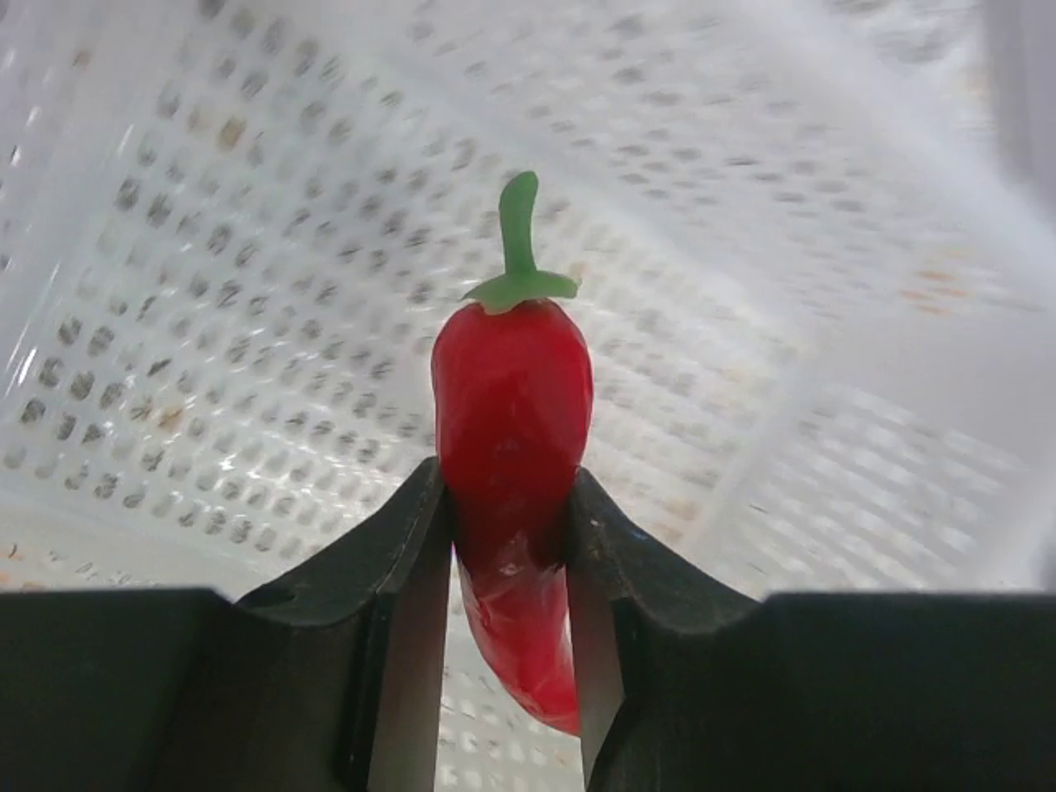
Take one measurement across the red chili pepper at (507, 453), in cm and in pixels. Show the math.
Physical span ≈ 2.7 cm
Endpoints: (438, 453), (581, 453)
Span in pixels = 581 - 438 = 143 px
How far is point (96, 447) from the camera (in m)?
0.220
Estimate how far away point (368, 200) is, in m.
0.219
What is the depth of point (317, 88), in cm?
20.5
